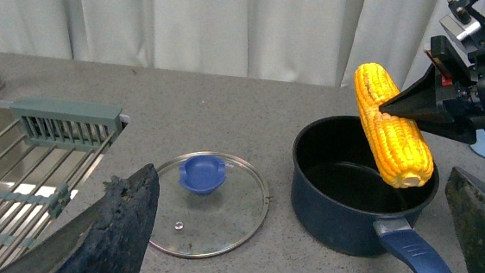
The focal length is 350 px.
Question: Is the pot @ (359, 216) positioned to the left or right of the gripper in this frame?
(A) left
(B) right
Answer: B

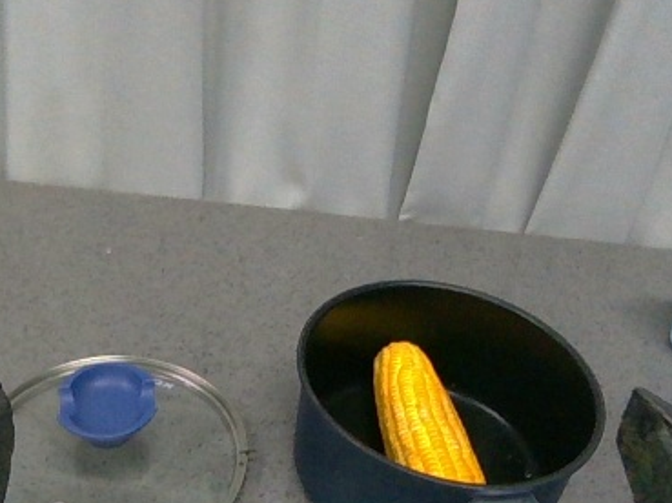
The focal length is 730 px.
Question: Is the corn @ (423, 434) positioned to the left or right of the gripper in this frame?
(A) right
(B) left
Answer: A

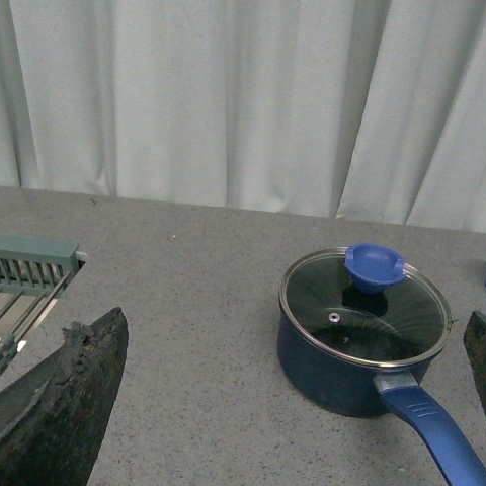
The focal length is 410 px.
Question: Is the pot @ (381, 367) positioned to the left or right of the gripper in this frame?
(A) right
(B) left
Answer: A

